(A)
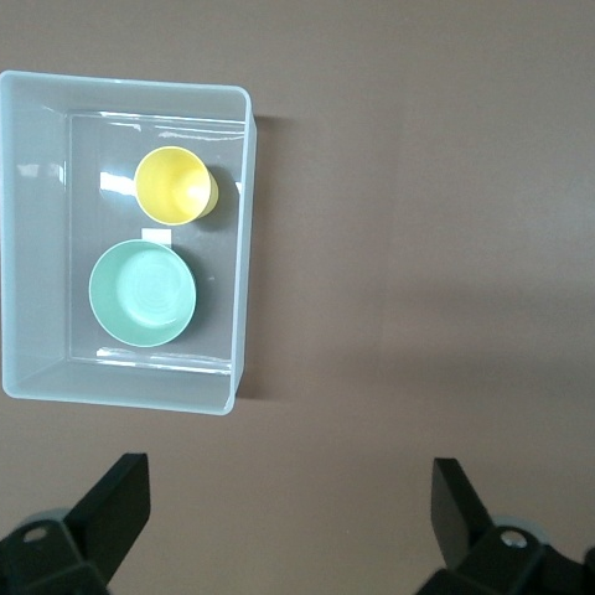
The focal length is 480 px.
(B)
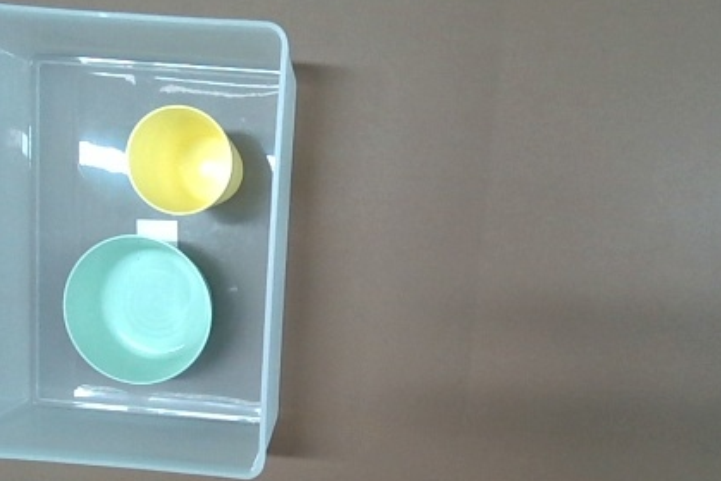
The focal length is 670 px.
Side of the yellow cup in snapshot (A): left.
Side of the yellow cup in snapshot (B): left.
